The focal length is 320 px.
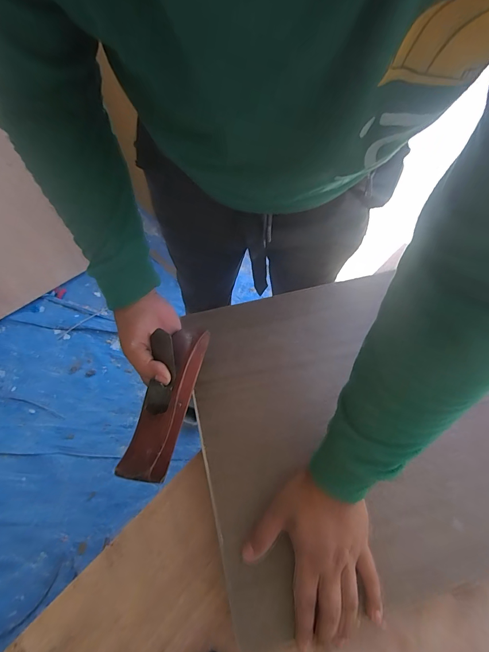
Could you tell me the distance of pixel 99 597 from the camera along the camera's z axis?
0.356 m

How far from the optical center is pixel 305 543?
0.325m

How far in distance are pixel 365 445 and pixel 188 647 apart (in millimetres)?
285

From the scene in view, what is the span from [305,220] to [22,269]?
1.191 m

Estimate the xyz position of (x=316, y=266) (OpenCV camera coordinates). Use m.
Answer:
(0.129, -0.106, 0.577)

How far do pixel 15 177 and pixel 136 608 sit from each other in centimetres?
141.7

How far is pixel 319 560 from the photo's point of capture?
0.319m

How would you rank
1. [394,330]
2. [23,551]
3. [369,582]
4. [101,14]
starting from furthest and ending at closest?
[23,551] > [369,582] > [394,330] > [101,14]

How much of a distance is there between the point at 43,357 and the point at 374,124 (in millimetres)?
1248

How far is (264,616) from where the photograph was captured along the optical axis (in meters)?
0.325

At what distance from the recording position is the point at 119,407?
3.578ft

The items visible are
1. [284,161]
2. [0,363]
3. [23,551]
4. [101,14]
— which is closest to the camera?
[101,14]

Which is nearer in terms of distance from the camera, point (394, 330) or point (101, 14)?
point (101, 14)

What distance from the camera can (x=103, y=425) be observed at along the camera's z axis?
1.062m

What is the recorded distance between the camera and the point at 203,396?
43.5 centimetres

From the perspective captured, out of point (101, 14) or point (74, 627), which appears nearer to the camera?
point (101, 14)

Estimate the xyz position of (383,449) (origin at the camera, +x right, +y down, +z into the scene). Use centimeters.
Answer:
(12.4, 11.0, 28.8)

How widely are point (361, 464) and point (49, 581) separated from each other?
100.9 centimetres

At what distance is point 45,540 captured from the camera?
91.0 cm

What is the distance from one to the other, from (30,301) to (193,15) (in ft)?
4.462

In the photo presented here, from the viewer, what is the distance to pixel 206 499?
1.302 feet

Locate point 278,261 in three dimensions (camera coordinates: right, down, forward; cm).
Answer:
(5.9, -11.2, 56.3)

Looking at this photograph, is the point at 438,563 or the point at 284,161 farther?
the point at 438,563
